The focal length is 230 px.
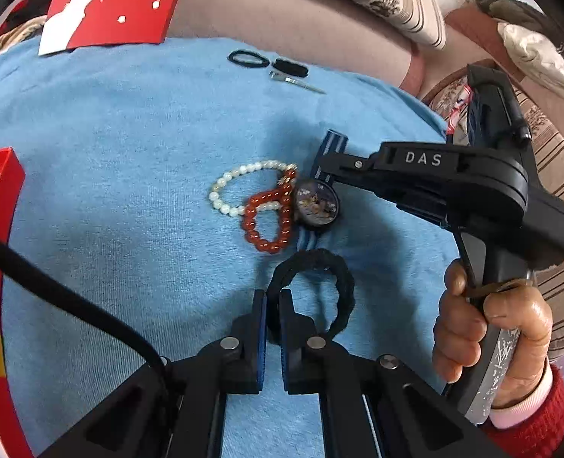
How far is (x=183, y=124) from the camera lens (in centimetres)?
16.4

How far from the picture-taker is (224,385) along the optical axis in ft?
0.191

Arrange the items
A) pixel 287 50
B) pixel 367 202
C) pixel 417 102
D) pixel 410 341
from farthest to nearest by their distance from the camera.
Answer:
pixel 417 102 → pixel 287 50 → pixel 367 202 → pixel 410 341

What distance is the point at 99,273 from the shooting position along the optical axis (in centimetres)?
9.6

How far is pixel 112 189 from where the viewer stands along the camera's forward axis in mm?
119

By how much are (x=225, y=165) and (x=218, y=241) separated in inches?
2.34

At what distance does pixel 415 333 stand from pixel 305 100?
0.277 m

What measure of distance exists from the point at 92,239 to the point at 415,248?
26.7 cm

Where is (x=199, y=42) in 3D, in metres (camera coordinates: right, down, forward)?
(-0.127, -0.299, 0.266)

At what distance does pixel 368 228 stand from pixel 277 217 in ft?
0.278

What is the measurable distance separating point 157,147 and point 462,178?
183 millimetres

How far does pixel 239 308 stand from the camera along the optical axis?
0.398ft

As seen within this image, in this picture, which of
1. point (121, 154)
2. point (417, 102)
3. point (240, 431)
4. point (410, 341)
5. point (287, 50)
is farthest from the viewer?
point (417, 102)

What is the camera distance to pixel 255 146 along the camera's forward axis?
0.594 ft

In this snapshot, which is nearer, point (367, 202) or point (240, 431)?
point (240, 431)

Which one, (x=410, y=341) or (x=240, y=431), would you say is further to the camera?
(x=410, y=341)

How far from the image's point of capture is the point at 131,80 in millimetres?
166

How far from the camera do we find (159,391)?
48 millimetres

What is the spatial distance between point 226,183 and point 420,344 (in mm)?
206

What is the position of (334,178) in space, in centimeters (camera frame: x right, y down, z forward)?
(3.8, -3.7, 16.5)

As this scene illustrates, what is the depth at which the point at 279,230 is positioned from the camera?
15.5cm

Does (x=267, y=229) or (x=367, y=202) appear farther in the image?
(x=367, y=202)

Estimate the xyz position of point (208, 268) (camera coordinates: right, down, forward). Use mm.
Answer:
(-40, 22, 124)
